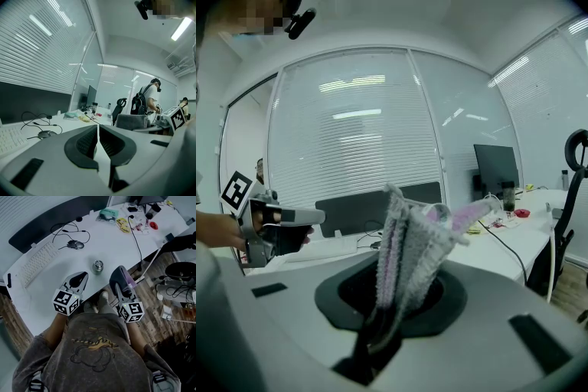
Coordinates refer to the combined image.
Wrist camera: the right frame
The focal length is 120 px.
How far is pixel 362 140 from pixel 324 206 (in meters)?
0.48

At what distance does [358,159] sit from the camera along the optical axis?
706mm

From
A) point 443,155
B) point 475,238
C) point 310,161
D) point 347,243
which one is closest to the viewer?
point 475,238

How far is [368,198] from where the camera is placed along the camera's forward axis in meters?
0.69

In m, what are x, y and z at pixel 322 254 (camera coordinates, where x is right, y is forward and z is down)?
(-0.332, 0.474, 0.282)

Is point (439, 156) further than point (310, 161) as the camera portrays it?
Yes

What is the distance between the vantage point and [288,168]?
2.059 feet

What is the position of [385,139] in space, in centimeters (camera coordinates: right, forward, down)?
(-4.3, 72.5, -37.6)

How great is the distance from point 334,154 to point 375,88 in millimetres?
604

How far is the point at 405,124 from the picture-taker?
0.74 meters

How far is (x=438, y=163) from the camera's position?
79.0 cm

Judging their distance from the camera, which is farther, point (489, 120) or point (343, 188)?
point (489, 120)

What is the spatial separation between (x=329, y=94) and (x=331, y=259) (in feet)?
3.55

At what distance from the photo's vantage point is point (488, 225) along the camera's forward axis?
47.6 centimetres

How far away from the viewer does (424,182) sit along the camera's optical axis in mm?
780

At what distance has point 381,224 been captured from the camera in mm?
715

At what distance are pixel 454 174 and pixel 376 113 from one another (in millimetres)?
721
